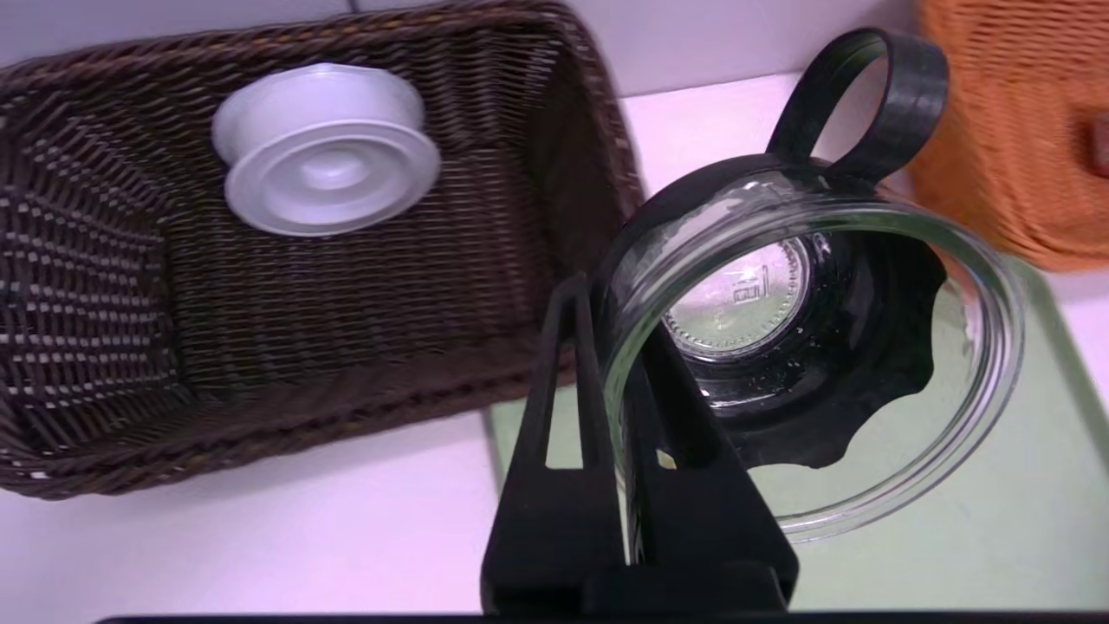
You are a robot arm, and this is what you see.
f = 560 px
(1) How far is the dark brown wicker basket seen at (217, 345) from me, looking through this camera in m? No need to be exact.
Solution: 0.32 m
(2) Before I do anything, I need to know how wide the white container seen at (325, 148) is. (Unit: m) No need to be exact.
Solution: 0.09 m
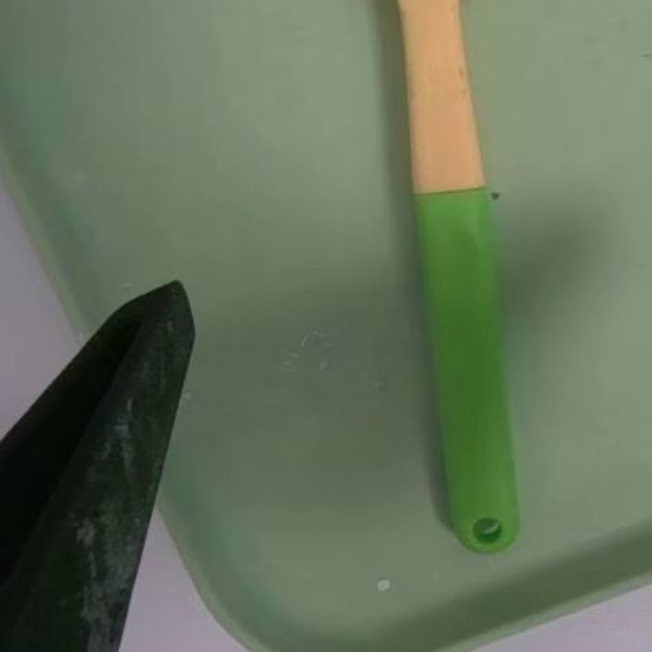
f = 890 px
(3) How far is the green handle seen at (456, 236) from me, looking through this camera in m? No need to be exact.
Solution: 0.17 m
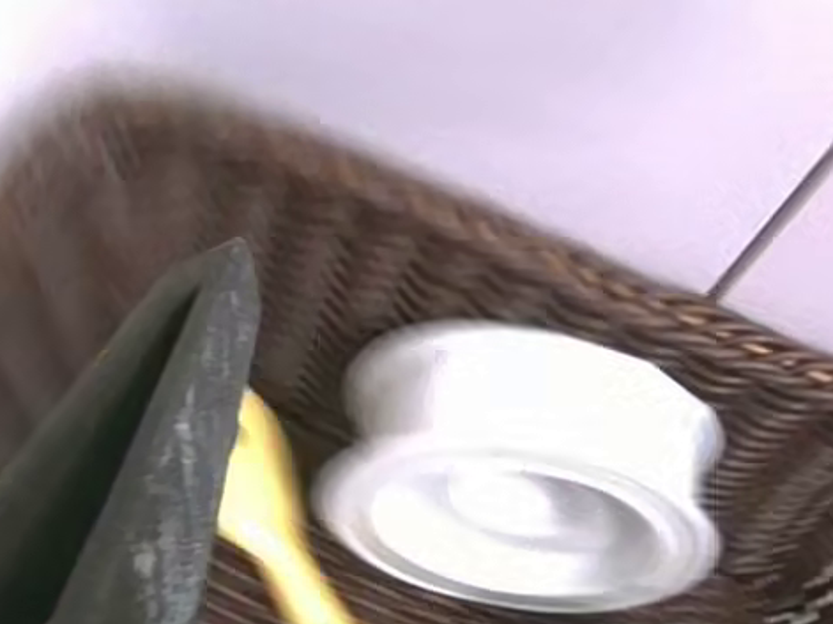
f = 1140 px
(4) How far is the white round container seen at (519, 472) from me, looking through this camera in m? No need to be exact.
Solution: 0.31 m
